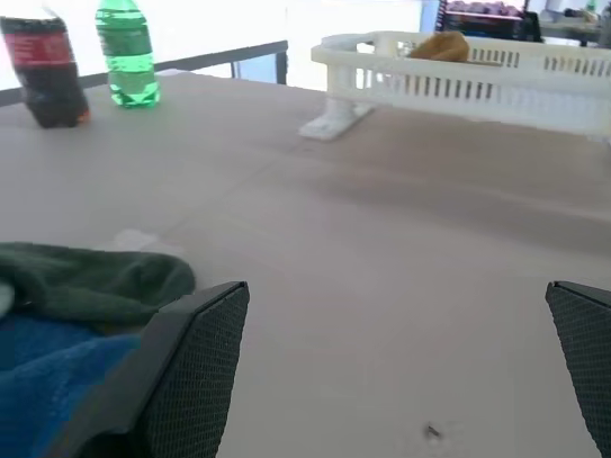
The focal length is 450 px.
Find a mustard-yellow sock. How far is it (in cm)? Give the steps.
Location: (445, 44)
Edges: (418, 44), (468, 47)
Apparent size = √((468 − 418)² + (47 − 44)²) = 50 px
True size ≈ 5.8 cm
Depth = focal length × true size / apparent size = 450 × 5.8 / 50 = 52.2 cm
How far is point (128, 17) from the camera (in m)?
0.540
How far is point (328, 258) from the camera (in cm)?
29.8
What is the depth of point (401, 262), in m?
0.296
